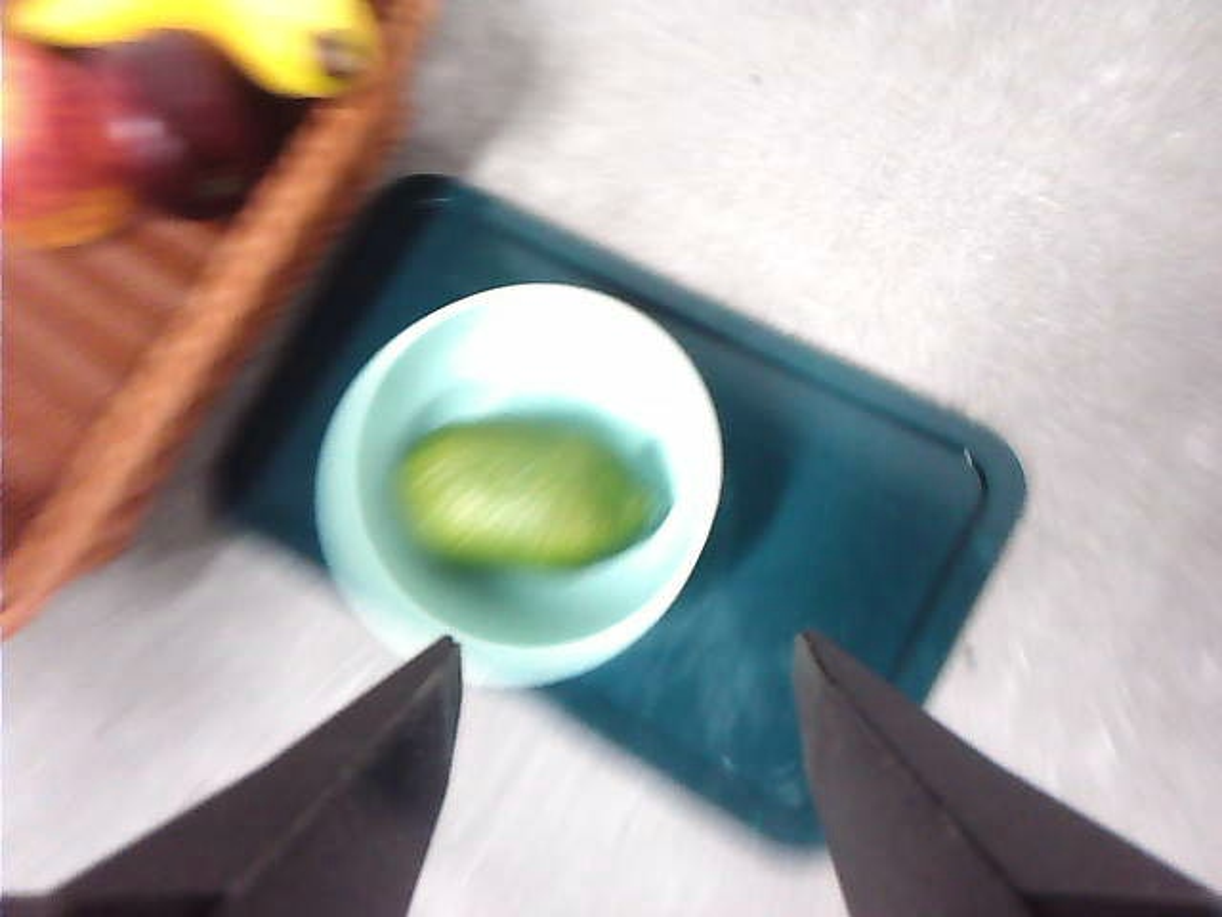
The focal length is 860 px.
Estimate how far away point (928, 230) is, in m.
0.32
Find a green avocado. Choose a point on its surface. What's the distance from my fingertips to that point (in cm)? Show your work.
Where the fingertips would meet: at (633, 662), depth ≈ 12.3 cm
Green avocado: at (531, 495), depth ≈ 26.2 cm
Ahead = object depth - fingertip depth = 26.2 - 12.3 = 13.9 cm
Right of the fingertips ≈ -3.0 cm
Down from the fingertips ≈ -1.7 cm
Distance = √(ahead² + right² + down²) = √(13.9² + (-3.0)² + (-1.7)²) = 14.3 cm
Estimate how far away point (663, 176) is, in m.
0.34
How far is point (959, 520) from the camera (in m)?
0.29
